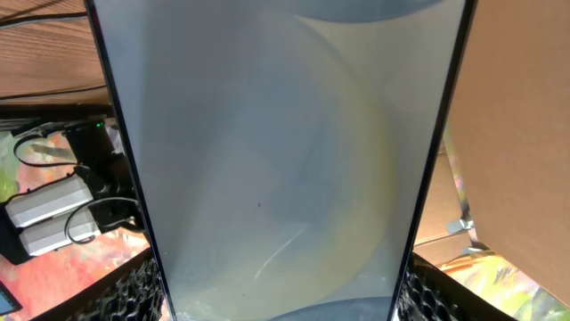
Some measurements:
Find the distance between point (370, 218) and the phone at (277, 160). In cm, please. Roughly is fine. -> approx 3 cm
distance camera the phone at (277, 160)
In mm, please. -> Approximately 73 mm.
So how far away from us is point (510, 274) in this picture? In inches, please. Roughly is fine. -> The camera is 41 in from point (510, 274).
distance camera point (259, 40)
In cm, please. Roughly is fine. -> The depth is 6 cm.
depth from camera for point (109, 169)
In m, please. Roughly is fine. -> That's 0.47 m.
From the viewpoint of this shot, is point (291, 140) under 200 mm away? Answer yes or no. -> yes
